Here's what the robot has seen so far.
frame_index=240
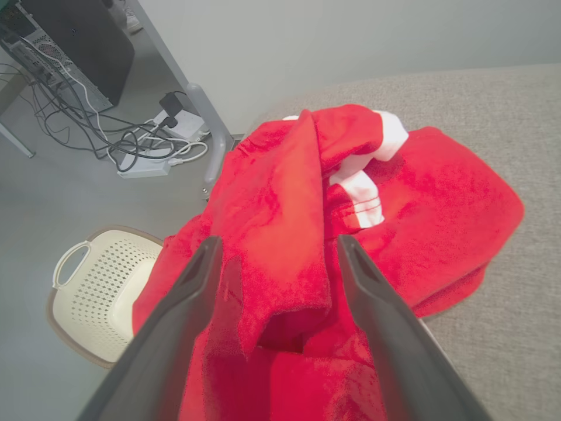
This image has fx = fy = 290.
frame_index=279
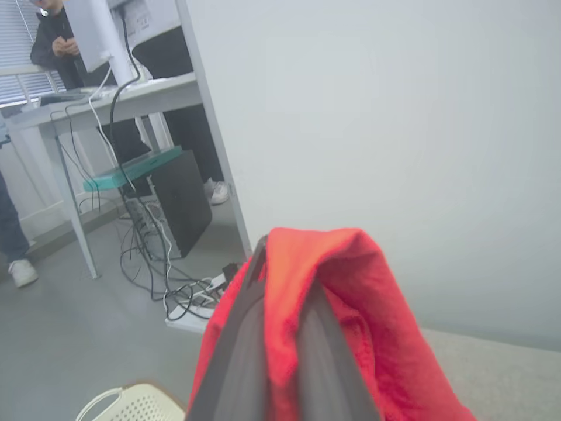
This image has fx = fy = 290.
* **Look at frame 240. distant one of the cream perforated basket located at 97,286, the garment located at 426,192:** the cream perforated basket
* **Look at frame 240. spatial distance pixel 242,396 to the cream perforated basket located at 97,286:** 72.1cm
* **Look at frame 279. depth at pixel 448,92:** 45.0cm
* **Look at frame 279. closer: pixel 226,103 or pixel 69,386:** pixel 226,103
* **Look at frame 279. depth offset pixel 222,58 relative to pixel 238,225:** -19.0cm
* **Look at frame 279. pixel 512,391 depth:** 28.1cm
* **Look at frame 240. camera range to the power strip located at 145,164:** 96.4cm
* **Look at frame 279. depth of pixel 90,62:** 108.9cm
